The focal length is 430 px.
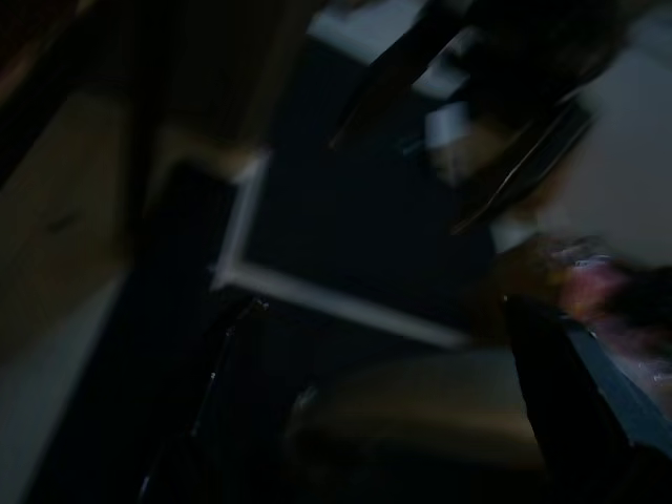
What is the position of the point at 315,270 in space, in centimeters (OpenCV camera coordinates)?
(-5.8, 4.9, 100.4)

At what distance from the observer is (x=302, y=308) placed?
932 millimetres

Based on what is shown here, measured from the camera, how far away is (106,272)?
84.4 centimetres

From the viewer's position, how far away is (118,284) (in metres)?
0.845

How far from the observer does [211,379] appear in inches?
3.43

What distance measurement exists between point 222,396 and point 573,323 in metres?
0.076

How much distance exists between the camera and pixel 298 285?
96.0 centimetres

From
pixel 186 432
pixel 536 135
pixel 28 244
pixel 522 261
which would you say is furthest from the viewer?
pixel 522 261

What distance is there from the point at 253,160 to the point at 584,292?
2.745ft

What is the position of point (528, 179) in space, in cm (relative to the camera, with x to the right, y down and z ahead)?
(7.6, -2.8, 17.1)

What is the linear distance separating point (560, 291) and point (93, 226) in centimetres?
99.2

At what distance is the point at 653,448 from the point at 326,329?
2.899 feet

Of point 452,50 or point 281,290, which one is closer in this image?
point 452,50

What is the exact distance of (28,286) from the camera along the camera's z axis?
80.7cm

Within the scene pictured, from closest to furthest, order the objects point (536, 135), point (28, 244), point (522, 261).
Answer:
1. point (536, 135)
2. point (28, 244)
3. point (522, 261)

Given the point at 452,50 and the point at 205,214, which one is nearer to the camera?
the point at 452,50

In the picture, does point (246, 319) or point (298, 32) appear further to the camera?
point (298, 32)

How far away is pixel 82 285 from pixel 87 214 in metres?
0.144

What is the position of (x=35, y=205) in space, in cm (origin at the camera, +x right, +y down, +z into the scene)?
(-60.5, -8.7, 83.5)

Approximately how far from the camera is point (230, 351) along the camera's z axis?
91 millimetres

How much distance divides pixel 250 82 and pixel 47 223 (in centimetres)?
50.5

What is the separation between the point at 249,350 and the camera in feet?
0.297

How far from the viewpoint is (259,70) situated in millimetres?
911
